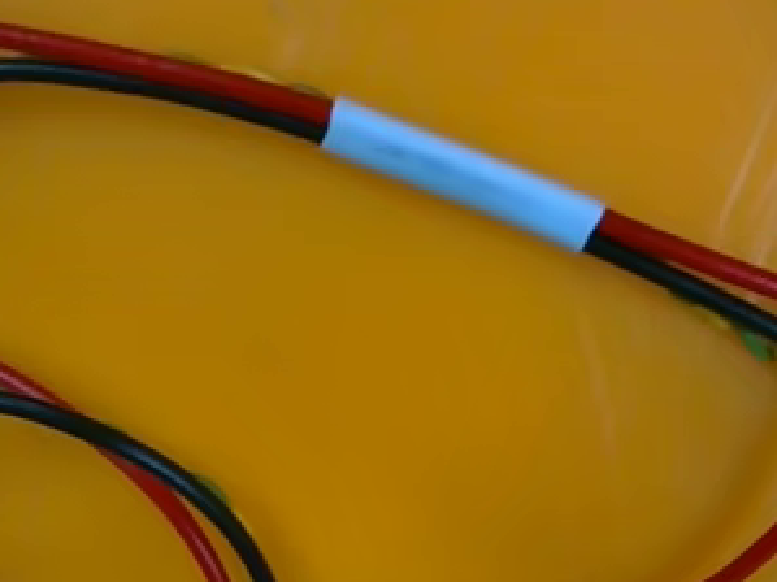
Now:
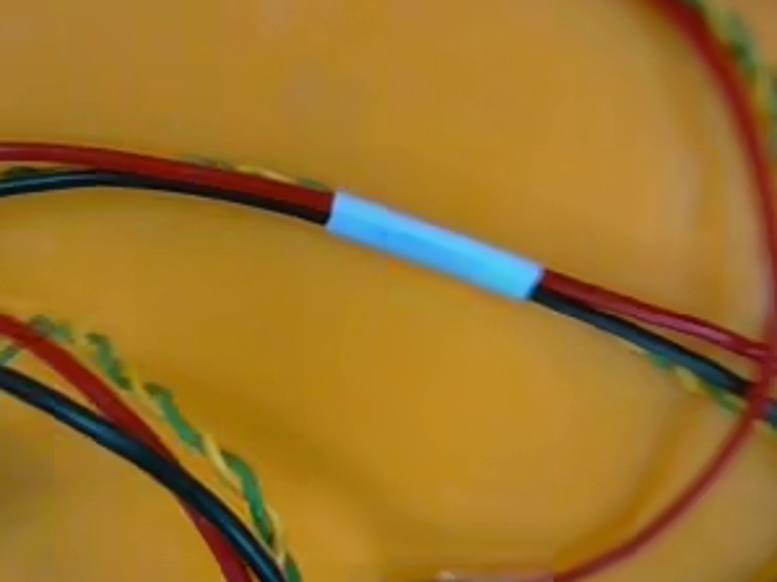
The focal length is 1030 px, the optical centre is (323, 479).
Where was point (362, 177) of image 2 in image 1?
[372, 85]
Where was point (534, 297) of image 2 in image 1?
[592, 248]
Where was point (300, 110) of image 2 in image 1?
out of view
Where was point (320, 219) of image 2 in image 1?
[314, 134]
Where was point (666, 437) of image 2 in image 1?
[760, 447]
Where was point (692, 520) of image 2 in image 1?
out of view
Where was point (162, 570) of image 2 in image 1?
out of view
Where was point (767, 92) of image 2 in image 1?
out of view
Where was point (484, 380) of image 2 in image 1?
[524, 363]
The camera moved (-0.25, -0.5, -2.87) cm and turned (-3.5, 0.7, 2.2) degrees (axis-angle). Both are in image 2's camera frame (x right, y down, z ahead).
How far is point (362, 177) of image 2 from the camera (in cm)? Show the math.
Same point in image 1: (372, 85)
Lens distortion: small
Corrected for the turn = (372, 85) rotated by (3.5, -0.7, -2.2) degrees = (344, 10)
Parallax in y = 10 - 177 = -167 px
Pixels from centre = 10 - 479 = -469 px
Depth = (focal length · move down - pixels from centre · move ahead) / parallax = (1030 · (-0.5) - (-469) · (-2.87)) / (-167) = (-515 - 1346.03) / (-167) = -1861.03 / (-167) = 11.1 cm
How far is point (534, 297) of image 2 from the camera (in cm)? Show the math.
Same point in image 1: (592, 248)
Lens distortion: small
Corrected for the turn = (592, 248) rotated by (3.5, -0.7, -2.2) degrees = (572, 172)
Parallax in y = 172 - 297 = -125 px
Pixels from centre = 172 - 479 = -307 px
Depth = (focal length · move down - pixels from centre · move ahead) / parallax = (1030 · (-0.5) - (-307) · (-2.87)) / (-125) = (-515 - 881.09) / (-125) = -1396.09 / (-125) = 11.2 cm
